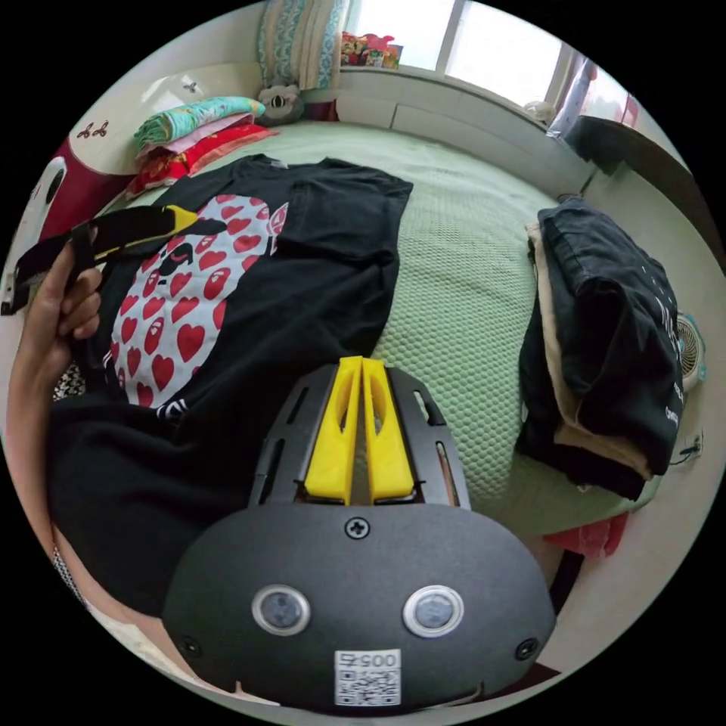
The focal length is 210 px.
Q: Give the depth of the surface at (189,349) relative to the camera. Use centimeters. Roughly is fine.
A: Maybe 17 centimeters.
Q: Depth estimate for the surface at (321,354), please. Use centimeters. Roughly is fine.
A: The depth is 17 centimeters.
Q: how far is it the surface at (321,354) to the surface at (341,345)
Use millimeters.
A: I'd say 18 millimeters.
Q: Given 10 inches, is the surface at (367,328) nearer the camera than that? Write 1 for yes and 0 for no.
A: 1
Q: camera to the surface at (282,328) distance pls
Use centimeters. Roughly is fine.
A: Somewhere near 17 centimeters.
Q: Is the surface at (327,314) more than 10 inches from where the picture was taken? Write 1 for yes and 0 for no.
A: 0
